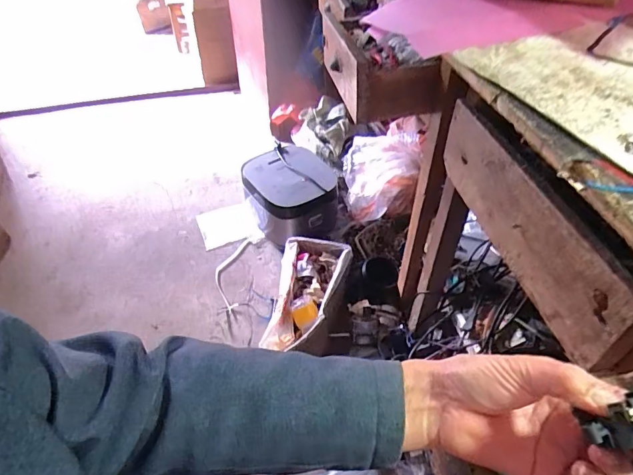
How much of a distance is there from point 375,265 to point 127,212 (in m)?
0.896

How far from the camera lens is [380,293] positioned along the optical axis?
121.4 centimetres

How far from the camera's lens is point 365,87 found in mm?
752

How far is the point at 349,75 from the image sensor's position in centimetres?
84.8

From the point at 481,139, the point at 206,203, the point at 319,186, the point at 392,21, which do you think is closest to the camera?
the point at 481,139

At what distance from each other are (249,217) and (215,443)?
3.914 ft

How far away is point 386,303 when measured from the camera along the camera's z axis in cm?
120.7

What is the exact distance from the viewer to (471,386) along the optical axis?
294 millimetres

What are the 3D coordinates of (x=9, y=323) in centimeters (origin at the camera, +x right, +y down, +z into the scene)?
(-19.5, 5.5, 26.9)

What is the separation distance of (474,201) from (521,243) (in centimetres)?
12.2

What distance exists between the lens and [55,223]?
4.838 ft

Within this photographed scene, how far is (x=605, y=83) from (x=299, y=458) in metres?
0.550

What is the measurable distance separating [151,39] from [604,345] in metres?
2.610

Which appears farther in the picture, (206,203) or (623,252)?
(206,203)

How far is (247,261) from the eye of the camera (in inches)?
54.23

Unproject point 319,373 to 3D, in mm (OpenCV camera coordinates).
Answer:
(2, 106, 331)

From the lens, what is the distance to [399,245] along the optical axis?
129.6cm

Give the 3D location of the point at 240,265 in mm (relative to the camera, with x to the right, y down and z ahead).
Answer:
(-245, 91, 1363)

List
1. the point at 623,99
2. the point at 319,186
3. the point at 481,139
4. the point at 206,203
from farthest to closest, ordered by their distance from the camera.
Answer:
the point at 206,203, the point at 319,186, the point at 481,139, the point at 623,99

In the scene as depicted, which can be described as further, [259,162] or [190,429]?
[259,162]

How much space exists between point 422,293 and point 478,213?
1.363 ft

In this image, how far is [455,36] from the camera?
28.60 inches

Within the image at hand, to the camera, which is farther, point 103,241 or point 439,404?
point 103,241
